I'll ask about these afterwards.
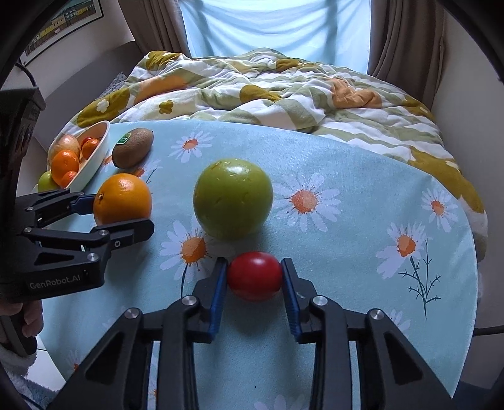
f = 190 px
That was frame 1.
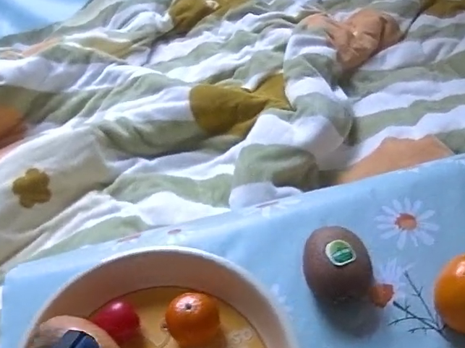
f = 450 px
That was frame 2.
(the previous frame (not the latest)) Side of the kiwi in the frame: left.
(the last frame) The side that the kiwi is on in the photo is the right.
